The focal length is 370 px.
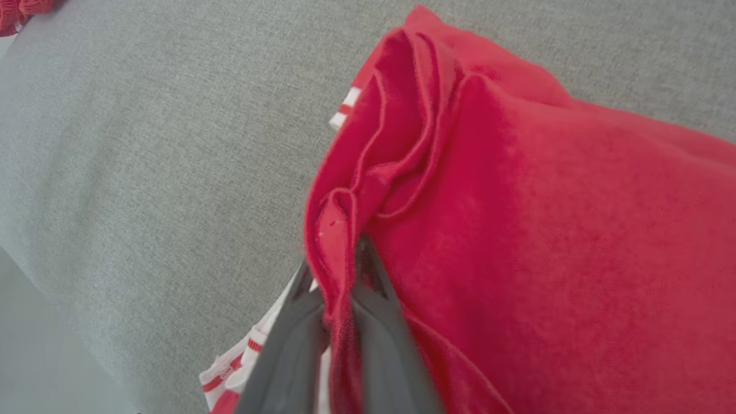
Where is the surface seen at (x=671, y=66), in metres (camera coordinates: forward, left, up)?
(0.131, -0.106, 0.049)

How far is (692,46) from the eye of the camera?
5.18 inches

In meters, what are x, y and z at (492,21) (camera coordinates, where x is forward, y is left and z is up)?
(0.161, -0.052, 0.078)

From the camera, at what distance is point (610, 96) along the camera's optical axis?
134 mm

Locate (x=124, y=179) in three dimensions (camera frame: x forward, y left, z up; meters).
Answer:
(0.215, 0.147, 0.017)

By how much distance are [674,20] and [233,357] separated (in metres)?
0.215

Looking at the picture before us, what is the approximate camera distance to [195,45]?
22.4 cm

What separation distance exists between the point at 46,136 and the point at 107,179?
101 millimetres

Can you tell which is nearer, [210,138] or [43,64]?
[210,138]

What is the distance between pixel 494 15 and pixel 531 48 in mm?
25

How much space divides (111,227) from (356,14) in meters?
0.184

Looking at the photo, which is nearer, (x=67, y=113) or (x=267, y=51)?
(x=267, y=51)

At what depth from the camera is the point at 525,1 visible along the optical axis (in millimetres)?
160

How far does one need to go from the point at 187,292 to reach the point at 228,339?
0.117ft

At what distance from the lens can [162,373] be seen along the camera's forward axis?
0.172 meters

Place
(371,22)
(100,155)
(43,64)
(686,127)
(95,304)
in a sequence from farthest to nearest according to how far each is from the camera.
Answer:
(43,64) → (100,155) → (95,304) → (371,22) → (686,127)

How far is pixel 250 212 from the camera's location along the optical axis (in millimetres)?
171

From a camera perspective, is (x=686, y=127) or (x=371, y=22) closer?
(x=686, y=127)

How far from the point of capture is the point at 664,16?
139 mm

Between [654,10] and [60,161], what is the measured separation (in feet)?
1.139

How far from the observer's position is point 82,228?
0.222 meters

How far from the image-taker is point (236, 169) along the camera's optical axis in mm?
182

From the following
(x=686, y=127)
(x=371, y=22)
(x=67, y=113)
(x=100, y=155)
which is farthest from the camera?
(x=67, y=113)
